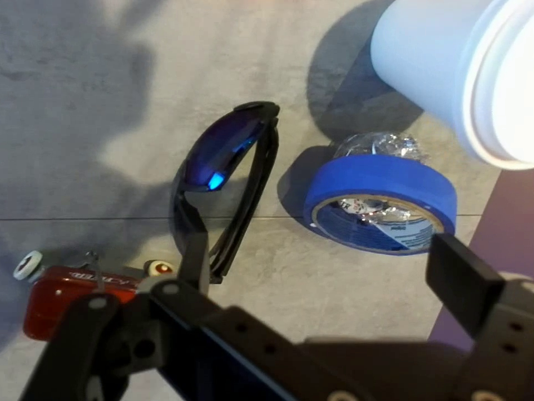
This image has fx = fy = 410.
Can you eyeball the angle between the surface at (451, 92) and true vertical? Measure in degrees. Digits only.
12
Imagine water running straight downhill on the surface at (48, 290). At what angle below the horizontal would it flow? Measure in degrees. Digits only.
19
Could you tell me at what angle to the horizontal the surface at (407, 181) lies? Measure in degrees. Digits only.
49
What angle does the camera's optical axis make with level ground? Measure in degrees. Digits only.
58
